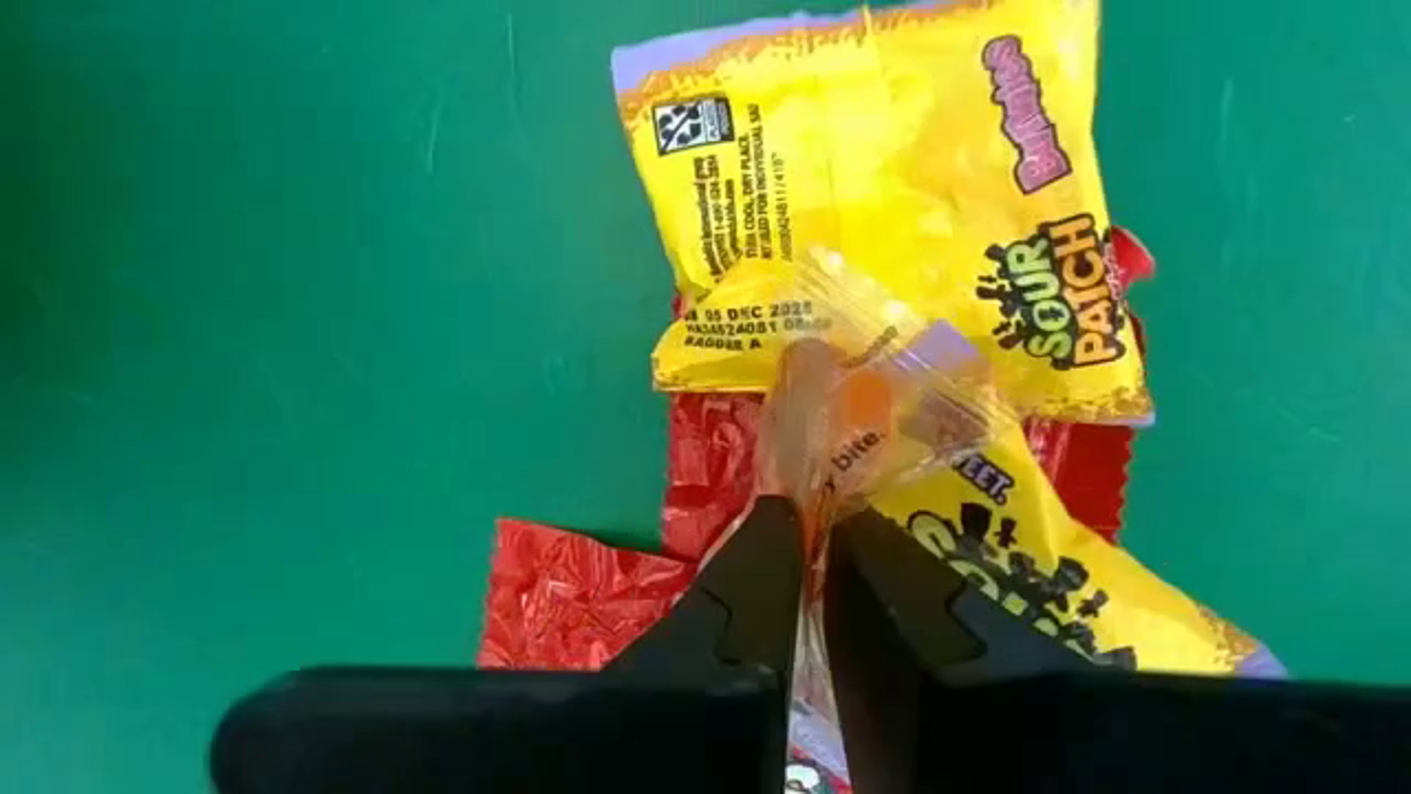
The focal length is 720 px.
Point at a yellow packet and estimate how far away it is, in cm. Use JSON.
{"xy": [869, 133], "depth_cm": 10.4}
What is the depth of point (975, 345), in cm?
10.5
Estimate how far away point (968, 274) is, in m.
0.104
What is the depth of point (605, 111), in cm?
13.1
